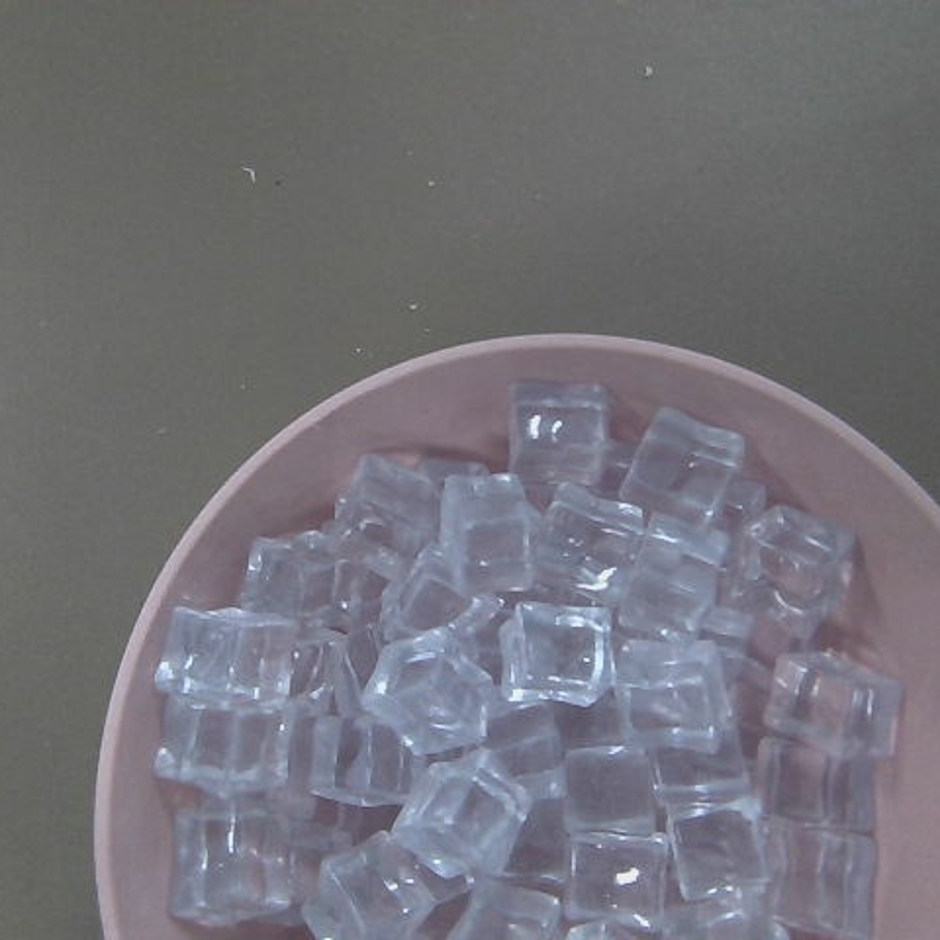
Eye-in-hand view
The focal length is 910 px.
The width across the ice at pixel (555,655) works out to 2.7 centimetres.
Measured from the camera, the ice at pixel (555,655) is 22.7 centimetres away.
